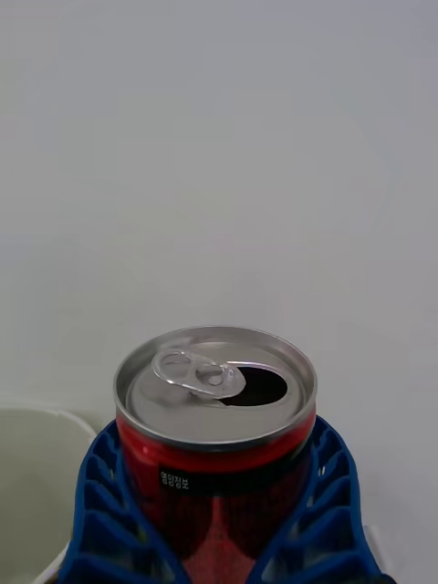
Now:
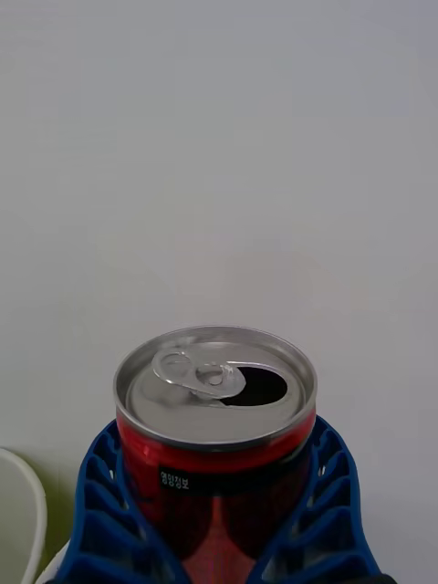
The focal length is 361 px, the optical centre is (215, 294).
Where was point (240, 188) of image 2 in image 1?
[273, 218]
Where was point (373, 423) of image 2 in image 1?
[359, 396]
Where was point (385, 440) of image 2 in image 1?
[367, 409]
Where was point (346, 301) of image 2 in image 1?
[343, 302]
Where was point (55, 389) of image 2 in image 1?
[114, 361]
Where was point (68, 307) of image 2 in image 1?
[136, 296]
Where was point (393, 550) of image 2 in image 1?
[371, 505]
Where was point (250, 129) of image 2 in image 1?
[283, 178]
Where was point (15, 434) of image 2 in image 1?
[74, 399]
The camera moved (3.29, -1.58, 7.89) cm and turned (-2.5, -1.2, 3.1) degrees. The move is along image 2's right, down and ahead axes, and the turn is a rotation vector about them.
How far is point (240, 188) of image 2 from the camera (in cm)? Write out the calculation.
In image 1: (273, 218)
Lens distortion: small
Without the rotation = (273, 218) rotated by (2.5, 1.2, -3.1) degrees = (277, 198)
Disparity in x = 277 - 240 = 37 px
Pixels from centre = 277 - 215 = 62 px
Depth = (focal length * move right - pixels from centre * move ahead) / disparity = (361 * 3.29 - 62 * 7.89) / 37 = (1187.69 - 489.18) / 37 = 698.51 / 37 = 18.9 cm
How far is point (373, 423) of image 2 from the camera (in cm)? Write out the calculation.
In image 1: (359, 396)
Lens distortion: small
Without the rotation = (359, 396) rotated by (2.5, 1.2, -3.1) degrees = (371, 372)
Disparity in y = 372 - 423 = -51 px
Pixels from centre = 372 - 294 = 78 px
Depth = (focal length * move down - pixels from centre * move ahead) / disparity = (361 * (-1.58) - 78 * 7.89) / (-51) = (-570.38 - 615.42) / (-51) = -1185.8 / (-51) = 23.3 cm
